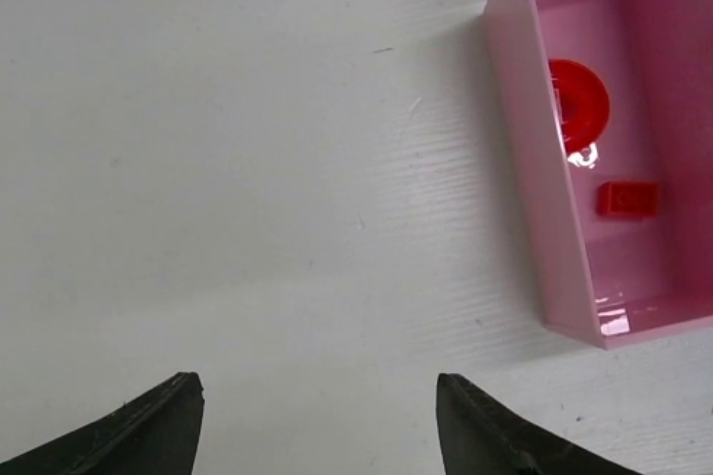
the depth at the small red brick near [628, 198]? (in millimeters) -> 279
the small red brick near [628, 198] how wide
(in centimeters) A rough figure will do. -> 2
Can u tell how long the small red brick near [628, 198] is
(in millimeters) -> 29
